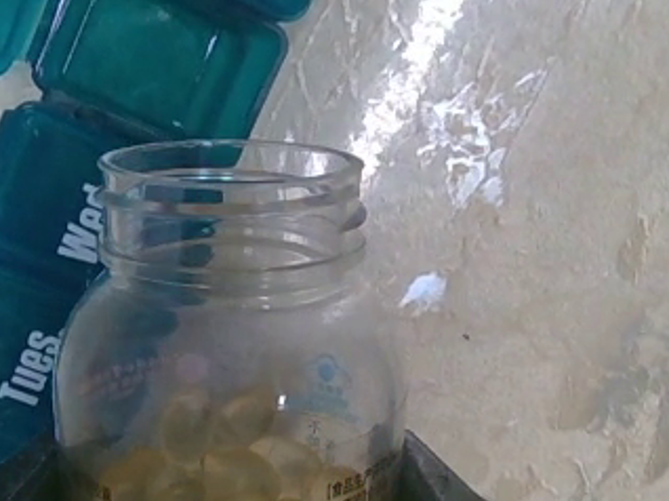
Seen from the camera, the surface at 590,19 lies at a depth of 7 inches.
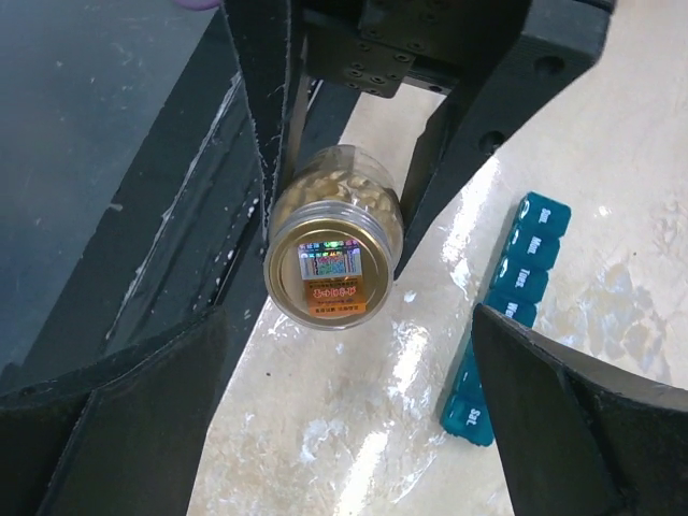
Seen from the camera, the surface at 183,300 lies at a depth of 13 inches.
